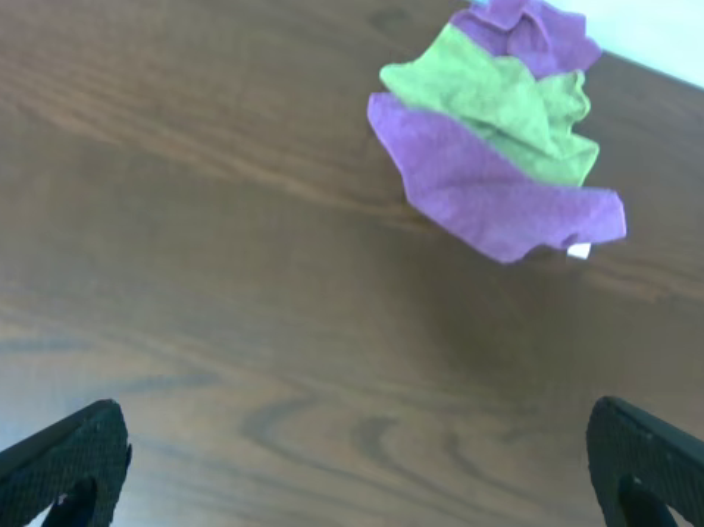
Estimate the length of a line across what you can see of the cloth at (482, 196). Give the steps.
Real span ≈ 8.8 cm
Edges: (463, 240), (501, 157)
Apparent span = sqrt((501 - 463)^2 + (240 - 157)^2) = 91 px
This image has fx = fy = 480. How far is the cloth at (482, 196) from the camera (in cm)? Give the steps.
Distance from the camera = focal length * real span / apparent span = 480 * 8.8 / 91 = 46.4 cm
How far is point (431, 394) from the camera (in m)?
0.429
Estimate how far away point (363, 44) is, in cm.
54.4
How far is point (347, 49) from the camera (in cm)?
53.6
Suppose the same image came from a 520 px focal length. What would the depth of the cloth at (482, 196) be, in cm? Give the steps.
Distance from the camera = focal length * real span / apparent span = 520 * 8.8 / 91 = 50.3 cm
